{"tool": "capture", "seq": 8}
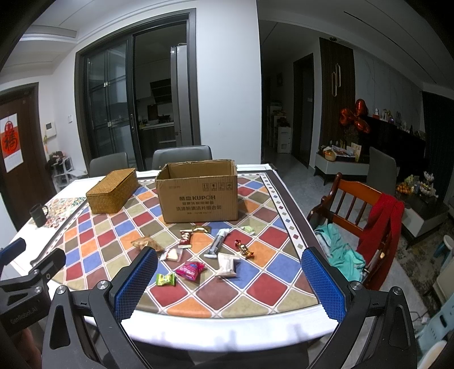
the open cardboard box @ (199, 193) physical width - 22.9 cm
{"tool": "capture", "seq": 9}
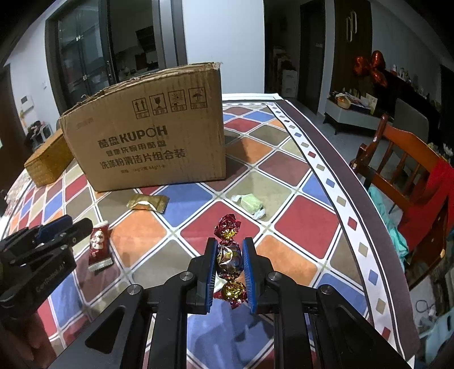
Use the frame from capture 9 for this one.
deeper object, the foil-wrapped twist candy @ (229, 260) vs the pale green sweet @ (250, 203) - the pale green sweet
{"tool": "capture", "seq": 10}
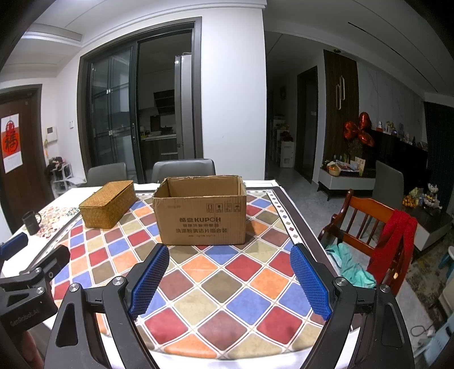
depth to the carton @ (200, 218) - 41.7 cm
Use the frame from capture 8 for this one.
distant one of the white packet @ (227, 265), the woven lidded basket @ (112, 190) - the woven lidded basket
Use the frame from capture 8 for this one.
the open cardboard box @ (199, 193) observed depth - 47.6 cm
